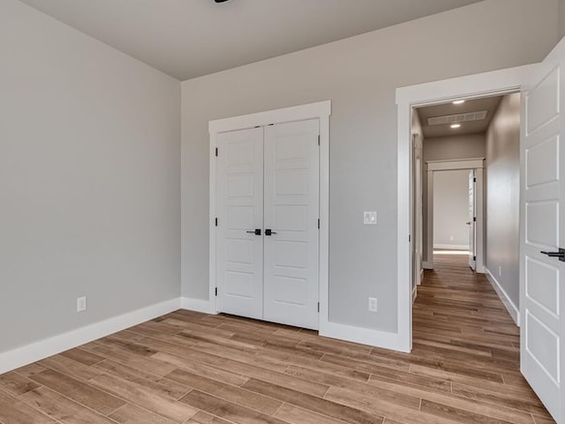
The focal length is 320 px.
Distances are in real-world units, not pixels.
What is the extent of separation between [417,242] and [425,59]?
2.96 meters

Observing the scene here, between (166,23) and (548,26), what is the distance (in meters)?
2.93

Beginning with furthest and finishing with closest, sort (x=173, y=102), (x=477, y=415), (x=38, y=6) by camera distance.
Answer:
(x=173, y=102), (x=38, y=6), (x=477, y=415)

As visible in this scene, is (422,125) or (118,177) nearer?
(118,177)

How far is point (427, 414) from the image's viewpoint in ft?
6.11

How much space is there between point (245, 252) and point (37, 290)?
1.87 metres

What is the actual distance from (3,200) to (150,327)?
1745mm

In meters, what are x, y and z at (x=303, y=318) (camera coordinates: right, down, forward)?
(0.21, 1.08, 3.23)

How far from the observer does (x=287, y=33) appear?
9.49 feet

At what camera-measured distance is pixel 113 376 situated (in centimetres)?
231

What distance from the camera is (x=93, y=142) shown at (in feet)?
9.77

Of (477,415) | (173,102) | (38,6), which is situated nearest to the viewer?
(477,415)

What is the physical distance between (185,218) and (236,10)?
7.66 feet

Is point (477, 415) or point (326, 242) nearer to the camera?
point (477, 415)

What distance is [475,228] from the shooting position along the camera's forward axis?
6768 mm

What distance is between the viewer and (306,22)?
8.96ft

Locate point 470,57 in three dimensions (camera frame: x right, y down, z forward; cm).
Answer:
(147, -121, 254)

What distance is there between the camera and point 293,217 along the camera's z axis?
3273 millimetres

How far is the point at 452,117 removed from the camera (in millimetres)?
5141

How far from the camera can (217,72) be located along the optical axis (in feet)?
12.2

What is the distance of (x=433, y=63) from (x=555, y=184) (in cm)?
141

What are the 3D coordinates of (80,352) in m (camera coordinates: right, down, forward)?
(-1.72, 1.20, 2.70)
